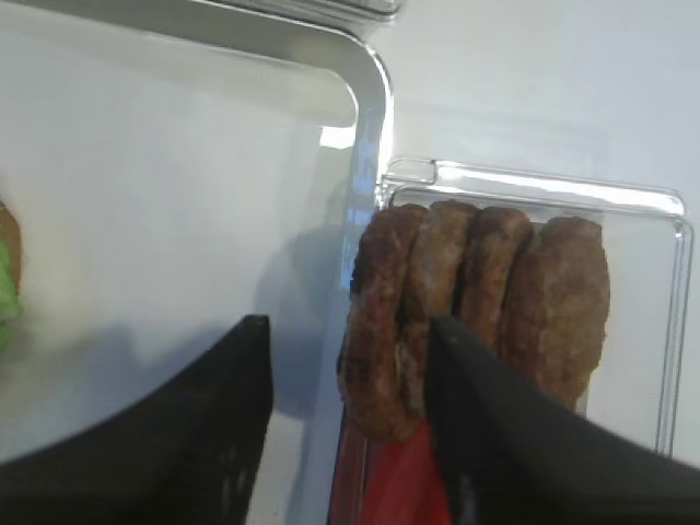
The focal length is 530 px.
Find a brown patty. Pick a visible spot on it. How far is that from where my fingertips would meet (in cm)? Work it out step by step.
Where the fingertips would meet: pixel (351, 355), depth ≈ 12.2 cm
Brown patty: pixel (368, 374), depth ≈ 16.9 cm
Ahead = object depth − fingertip depth = 16.9 − 12.2 = 4.7 cm
Right of the fingertips ≈ 0.5 cm
Down from the fingertips ≈ 1.6 cm
Total distance = √(ahead² + right² + down²) = √(4.7² + 0.5² + 1.6²) = 5.0 cm
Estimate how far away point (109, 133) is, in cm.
23.1
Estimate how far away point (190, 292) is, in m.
0.24
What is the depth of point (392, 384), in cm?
17.8
